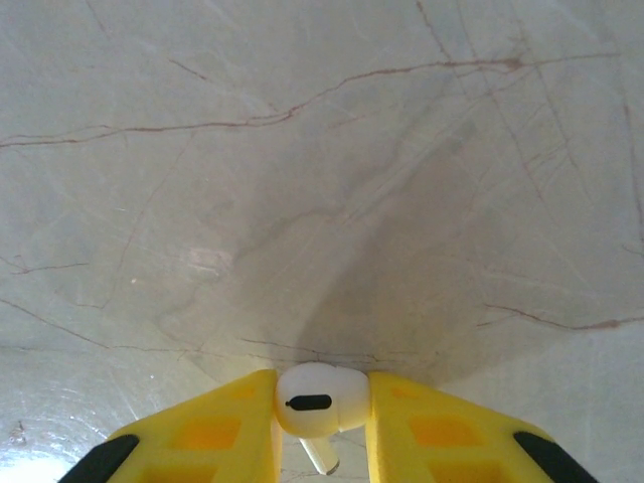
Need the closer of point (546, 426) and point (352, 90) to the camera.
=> Point (352, 90)
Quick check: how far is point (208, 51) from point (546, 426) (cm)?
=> Roughly 10.5 centimeters
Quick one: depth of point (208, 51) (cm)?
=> Roughly 6.5 centimeters
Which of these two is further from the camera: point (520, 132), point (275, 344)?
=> Point (275, 344)
